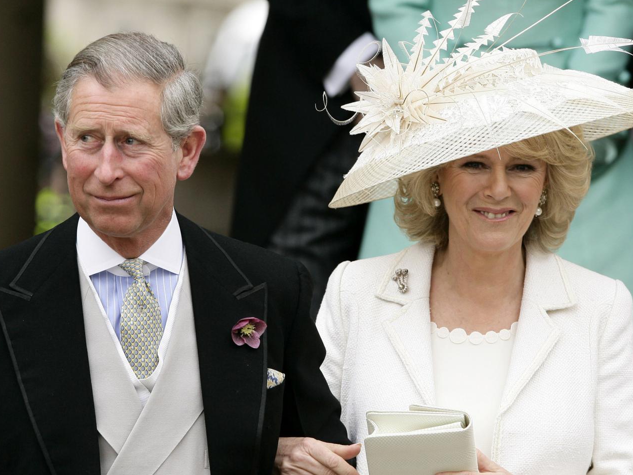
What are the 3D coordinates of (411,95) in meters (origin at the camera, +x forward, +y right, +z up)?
(5.51, 0.25, 0.37)

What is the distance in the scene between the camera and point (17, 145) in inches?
488

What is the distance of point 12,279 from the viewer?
447 centimetres

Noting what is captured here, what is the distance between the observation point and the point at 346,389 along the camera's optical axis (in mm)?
5778

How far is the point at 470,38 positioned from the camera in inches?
282

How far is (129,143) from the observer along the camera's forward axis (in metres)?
4.44

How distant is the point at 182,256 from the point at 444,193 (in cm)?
116

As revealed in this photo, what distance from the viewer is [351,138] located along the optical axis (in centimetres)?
774

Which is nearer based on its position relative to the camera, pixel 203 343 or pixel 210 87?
pixel 203 343

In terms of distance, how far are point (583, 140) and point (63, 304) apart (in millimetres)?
1782

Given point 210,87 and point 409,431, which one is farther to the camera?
point 210,87

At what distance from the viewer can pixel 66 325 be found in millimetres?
4432

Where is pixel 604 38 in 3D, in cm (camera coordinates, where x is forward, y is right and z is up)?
(557, 75, 52)

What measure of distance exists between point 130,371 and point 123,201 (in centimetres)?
36

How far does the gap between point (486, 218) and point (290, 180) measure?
85.6 inches

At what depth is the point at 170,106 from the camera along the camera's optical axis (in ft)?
14.8

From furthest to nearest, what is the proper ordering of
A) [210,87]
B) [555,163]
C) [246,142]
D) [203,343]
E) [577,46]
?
[210,87] > [246,142] > [577,46] > [555,163] > [203,343]

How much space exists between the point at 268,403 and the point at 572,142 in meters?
1.31

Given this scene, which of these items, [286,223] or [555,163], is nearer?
[555,163]

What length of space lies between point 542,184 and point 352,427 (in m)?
0.82

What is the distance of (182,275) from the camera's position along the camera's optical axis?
477 cm

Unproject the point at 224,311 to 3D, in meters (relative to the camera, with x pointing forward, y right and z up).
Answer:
(4.73, -0.20, -0.16)

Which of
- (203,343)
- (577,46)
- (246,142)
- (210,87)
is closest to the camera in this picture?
(203,343)
